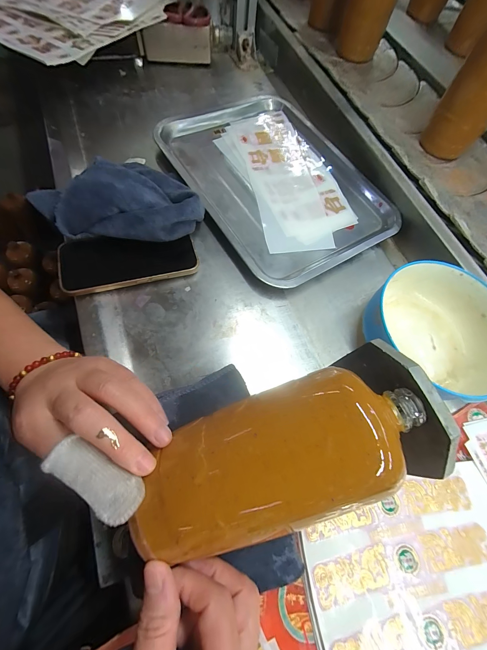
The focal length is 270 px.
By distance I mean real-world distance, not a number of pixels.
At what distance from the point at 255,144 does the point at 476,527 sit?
0.582 metres

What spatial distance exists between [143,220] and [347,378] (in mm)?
276

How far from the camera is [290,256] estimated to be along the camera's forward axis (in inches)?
14.71

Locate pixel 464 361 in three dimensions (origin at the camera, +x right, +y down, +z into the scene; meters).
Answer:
(0.276, 0.045, 0.336)

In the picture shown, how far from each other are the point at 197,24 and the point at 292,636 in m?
0.866

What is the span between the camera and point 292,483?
14.4 centimetres

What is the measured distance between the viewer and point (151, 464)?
16.4 cm

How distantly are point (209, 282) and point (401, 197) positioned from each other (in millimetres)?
314

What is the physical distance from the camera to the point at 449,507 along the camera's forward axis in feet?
0.863

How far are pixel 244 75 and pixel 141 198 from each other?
463 millimetres

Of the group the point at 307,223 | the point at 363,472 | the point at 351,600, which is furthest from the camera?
the point at 307,223

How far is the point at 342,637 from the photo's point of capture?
0.216 metres

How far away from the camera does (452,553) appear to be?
0.247m

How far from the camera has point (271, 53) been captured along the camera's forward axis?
71.5cm

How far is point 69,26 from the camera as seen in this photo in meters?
0.407

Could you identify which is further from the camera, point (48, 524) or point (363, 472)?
point (48, 524)

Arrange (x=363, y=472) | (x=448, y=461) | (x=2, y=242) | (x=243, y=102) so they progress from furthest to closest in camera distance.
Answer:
(x=2, y=242)
(x=243, y=102)
(x=448, y=461)
(x=363, y=472)

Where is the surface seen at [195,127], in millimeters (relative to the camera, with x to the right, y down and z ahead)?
(-80, -333, 452)

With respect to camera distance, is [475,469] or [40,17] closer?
[475,469]

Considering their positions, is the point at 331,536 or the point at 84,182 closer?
the point at 331,536

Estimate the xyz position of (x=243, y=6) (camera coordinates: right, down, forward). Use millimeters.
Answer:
(-1, -647, 544)

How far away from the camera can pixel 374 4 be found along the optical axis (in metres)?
0.491

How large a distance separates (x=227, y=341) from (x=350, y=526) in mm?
215
